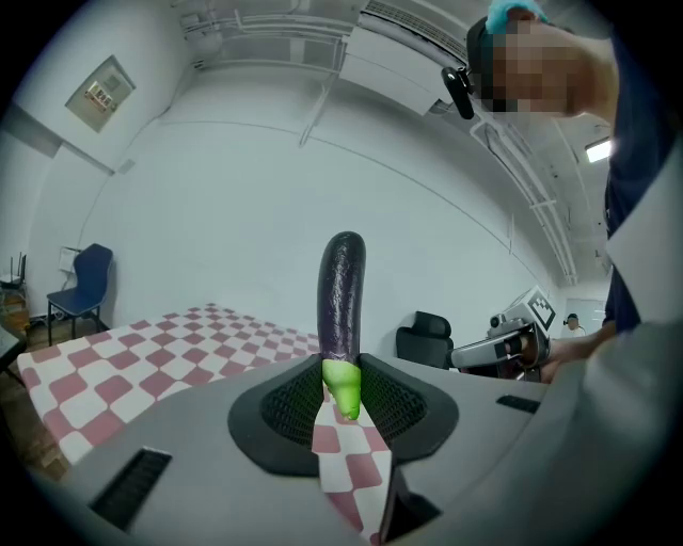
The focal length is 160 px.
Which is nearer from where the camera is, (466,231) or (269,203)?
(269,203)

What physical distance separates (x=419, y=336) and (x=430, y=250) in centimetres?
68.0

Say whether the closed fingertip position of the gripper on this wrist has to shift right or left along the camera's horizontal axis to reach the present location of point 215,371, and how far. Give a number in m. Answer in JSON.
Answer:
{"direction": "left", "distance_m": 0.378}

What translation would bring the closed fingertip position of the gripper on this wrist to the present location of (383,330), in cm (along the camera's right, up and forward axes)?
(29.7, -35.6, 99.4)

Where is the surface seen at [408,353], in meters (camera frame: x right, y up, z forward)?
(0.450, -0.541, 0.973)

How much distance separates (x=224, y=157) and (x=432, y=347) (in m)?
2.104

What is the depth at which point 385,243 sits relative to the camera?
1117 millimetres

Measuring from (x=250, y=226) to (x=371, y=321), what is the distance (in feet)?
3.410

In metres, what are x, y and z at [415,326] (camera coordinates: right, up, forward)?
(0.510, -0.368, 1.018)

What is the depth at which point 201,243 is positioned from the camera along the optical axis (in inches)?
34.27

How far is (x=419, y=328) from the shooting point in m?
1.023

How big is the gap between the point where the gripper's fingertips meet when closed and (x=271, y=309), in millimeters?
978

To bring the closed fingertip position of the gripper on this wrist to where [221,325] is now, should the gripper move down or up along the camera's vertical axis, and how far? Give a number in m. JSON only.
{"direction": "down", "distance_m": 0.200}

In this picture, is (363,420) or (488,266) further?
(488,266)

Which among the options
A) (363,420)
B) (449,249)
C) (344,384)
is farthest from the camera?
(449,249)

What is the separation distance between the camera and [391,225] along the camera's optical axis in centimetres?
112.9

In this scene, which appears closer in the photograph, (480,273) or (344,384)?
(344,384)

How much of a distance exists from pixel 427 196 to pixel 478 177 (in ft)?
3.325

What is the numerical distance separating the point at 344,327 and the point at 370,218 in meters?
1.097

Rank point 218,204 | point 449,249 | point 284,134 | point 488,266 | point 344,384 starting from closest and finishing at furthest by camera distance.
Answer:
point 344,384
point 218,204
point 284,134
point 449,249
point 488,266

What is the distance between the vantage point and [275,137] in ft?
3.184

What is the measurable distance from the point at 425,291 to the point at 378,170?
3.376ft

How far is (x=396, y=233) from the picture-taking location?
1137 mm

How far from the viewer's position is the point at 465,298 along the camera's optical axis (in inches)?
50.63

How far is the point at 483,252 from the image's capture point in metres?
1.359

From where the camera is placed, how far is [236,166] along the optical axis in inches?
36.11

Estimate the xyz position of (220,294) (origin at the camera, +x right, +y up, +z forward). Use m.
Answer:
(-0.781, -0.139, 0.894)
